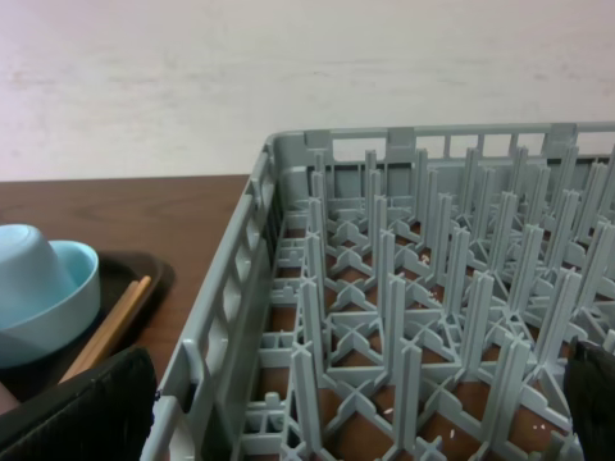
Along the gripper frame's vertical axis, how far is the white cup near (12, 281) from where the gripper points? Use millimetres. 80 mm down.
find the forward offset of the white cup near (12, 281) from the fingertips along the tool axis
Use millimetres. 170 mm.
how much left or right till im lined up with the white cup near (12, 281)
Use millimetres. 236 mm left.
